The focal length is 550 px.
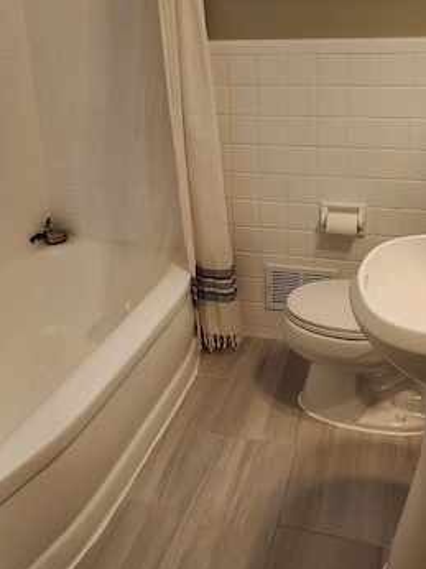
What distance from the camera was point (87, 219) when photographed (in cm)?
247

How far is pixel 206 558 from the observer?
5.03 feet

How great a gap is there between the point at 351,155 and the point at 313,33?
468 mm

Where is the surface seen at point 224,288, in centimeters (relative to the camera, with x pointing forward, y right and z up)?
(220, 5, 1)

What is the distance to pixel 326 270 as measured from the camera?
2.21 m

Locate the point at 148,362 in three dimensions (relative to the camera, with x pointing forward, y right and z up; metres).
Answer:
(1.83, -0.19, -0.22)

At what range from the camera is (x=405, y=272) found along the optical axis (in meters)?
1.30

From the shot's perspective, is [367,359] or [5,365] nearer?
[367,359]

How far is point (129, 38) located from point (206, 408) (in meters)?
1.43

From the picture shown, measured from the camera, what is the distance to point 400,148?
1931 millimetres

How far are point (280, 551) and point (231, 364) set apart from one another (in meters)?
0.83

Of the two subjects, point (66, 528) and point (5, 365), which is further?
point (5, 365)

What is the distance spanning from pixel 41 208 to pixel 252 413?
4.18 feet

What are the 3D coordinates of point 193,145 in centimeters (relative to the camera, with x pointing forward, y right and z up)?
(198, -7, 53)

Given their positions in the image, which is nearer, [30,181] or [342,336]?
[342,336]

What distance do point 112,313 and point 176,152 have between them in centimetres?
67

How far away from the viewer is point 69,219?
2499 millimetres

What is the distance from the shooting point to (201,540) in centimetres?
158

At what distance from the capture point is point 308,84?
1927mm

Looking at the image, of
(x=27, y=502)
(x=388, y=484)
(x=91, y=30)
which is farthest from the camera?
(x=91, y=30)

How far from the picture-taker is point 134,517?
5.46 ft

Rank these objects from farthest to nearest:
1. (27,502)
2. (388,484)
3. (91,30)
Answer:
(91,30) → (388,484) → (27,502)

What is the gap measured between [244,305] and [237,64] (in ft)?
3.29
